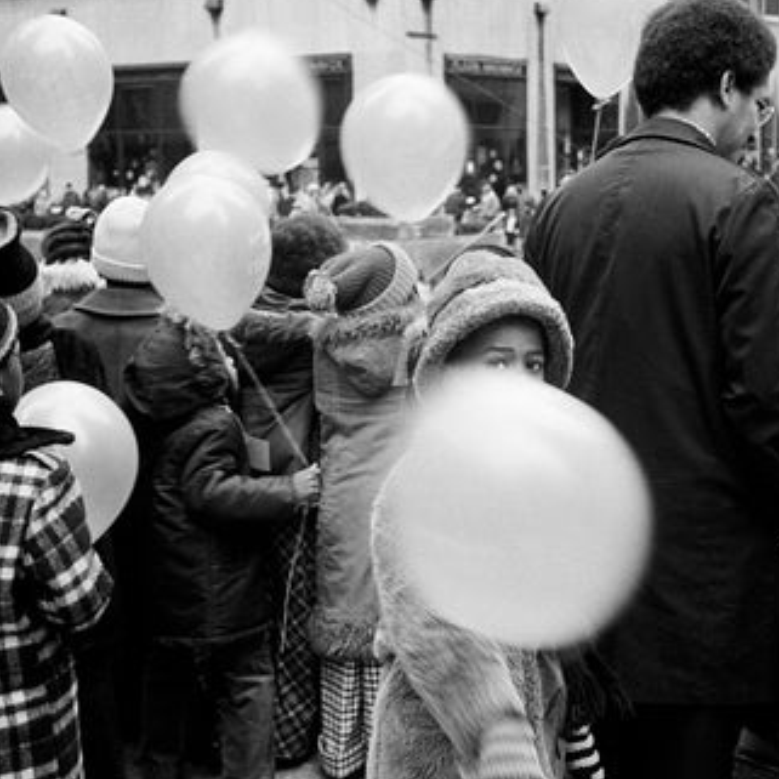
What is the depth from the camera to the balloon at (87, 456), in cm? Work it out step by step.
Edges: (34, 387), (117, 519)
Physical span across the line of sight ≈ 37.6 cm
Span in pixels = √((117 - 34)² + (519 - 387)²) = 156 px
Focal length ≈ 1360 px
Distance from the camera = focal length × physical span / span in pixels = 1360 × 37.6 / 156 = 327.8 cm
